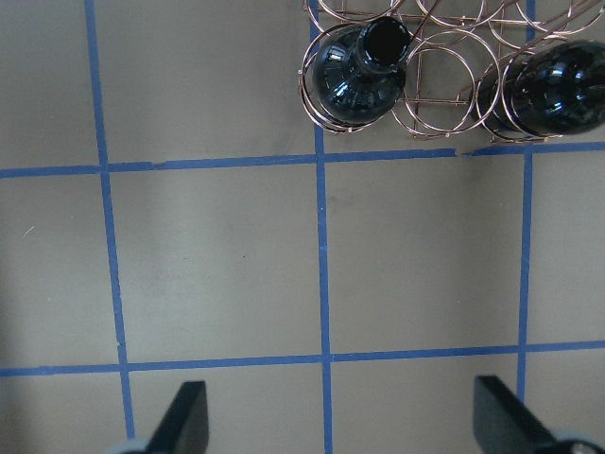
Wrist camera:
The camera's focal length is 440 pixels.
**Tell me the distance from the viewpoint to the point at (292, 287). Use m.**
About 0.514 metres.

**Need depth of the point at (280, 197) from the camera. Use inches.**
It's about 19.6 inches away.

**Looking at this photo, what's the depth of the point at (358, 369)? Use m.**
Roughly 0.529 metres.

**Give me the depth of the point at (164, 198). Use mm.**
497 millimetres, roughly.

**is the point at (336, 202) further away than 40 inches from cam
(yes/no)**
no

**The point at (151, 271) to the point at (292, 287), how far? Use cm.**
Straight line: 16.5 centimetres.

